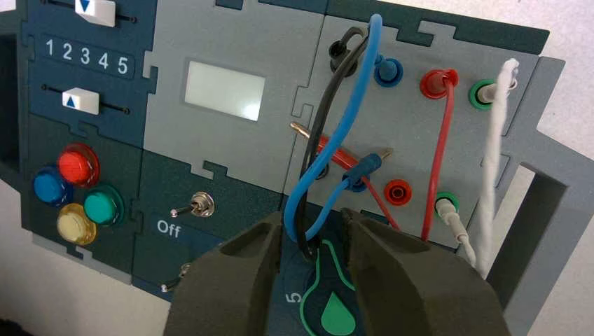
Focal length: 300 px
<question>Answer this for the image: the point at (547, 110) closer to the camera than the point at (388, 267)? (yes/no)</question>
<answer>No</answer>
<question>I need to know if the point at (433, 313) is closer than 100 millimeters to the camera. (yes/no)</question>
<answer>Yes</answer>
<question>Depth of the point at (234, 201) minus depth of the point at (326, 256)? A rough figure will do.</question>
<answer>Approximately 31 millimeters</answer>
<question>How far does the point at (244, 53) lie from the point of view of this shot? A rough figure will do.</question>
<answer>Approximately 165 millimeters</answer>
